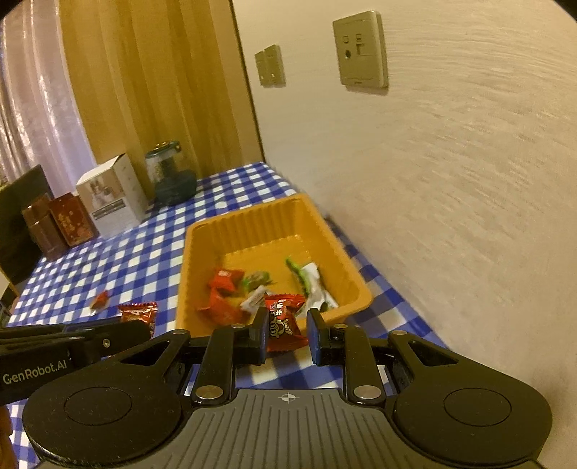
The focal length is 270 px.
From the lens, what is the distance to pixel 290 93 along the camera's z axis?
0.446 m

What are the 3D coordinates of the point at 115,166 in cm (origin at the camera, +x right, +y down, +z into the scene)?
(-42.9, -20.8, 55.0)

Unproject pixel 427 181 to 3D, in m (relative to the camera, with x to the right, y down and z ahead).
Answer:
(0.130, -0.064, 0.223)

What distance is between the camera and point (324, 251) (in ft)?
1.201

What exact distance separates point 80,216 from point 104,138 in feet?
0.766

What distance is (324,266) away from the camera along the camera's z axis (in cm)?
36.8

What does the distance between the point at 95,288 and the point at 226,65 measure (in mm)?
667

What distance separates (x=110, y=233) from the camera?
0.626m

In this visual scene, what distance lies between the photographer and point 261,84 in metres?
0.557

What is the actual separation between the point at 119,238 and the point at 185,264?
0.395 m

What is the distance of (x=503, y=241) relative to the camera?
15.5 centimetres

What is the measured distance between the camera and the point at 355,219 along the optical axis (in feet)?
1.302

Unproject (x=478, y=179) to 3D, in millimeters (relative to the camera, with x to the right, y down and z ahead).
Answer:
(146, -54, 164)

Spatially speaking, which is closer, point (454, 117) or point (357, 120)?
point (454, 117)

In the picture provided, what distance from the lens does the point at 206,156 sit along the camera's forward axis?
754mm

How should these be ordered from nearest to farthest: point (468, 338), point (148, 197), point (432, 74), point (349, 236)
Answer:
point (432, 74), point (468, 338), point (349, 236), point (148, 197)

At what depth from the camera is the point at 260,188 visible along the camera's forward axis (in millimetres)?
657

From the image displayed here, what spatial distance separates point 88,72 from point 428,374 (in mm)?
892

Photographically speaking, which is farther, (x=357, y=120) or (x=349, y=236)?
(x=349, y=236)

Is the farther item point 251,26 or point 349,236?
point 251,26

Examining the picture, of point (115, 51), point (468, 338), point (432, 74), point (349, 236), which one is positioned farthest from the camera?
point (115, 51)

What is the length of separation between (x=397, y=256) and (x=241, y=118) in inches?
24.95

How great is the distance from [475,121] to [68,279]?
0.796 metres
